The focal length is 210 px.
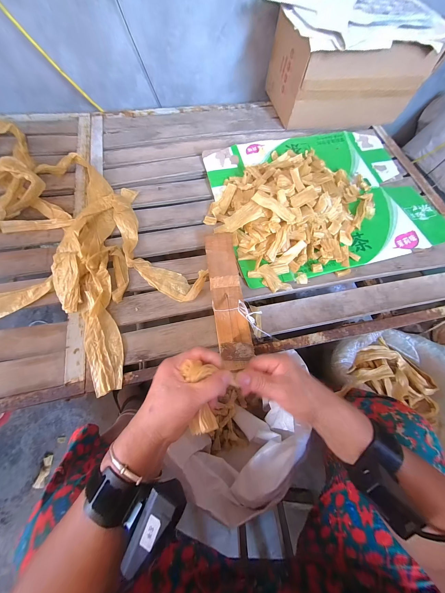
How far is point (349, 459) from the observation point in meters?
0.246

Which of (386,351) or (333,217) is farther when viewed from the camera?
(386,351)

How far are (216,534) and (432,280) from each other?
2.707 ft

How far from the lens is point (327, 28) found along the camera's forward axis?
1.432 feet

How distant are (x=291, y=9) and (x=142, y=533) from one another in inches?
37.10

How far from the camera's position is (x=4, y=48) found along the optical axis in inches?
21.06

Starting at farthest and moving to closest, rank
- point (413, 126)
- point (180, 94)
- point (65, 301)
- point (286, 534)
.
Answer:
point (413, 126), point (180, 94), point (286, 534), point (65, 301)

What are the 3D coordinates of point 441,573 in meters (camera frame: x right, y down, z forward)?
(0.231, 0.292, 0.219)

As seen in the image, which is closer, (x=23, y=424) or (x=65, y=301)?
(x=65, y=301)

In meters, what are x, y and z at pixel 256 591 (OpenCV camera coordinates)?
(0.049, 0.422, 0.297)

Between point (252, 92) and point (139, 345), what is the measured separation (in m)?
0.895

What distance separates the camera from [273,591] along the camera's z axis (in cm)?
30.0

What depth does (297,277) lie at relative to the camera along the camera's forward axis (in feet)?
1.402

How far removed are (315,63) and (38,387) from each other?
2.922 ft

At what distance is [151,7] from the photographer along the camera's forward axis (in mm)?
513

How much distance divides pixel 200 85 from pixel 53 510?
103.2 centimetres

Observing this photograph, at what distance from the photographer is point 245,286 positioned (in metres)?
0.428

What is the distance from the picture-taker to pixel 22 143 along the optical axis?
0.506 meters

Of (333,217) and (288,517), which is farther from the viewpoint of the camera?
(288,517)

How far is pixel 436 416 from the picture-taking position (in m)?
0.482

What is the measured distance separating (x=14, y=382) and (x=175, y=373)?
1.058 ft

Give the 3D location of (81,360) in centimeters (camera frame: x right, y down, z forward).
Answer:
(-25.1, 11.4, 36.9)

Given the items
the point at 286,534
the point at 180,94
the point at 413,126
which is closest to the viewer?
the point at 286,534
